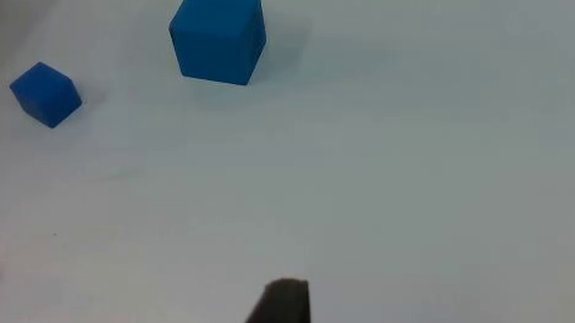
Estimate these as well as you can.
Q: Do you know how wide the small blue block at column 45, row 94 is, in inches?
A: 1.5 in
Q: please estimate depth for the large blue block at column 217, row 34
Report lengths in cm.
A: 49.6 cm
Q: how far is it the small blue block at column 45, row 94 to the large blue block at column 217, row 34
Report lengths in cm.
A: 12.0 cm
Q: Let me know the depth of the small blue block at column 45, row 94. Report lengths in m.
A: 0.496 m
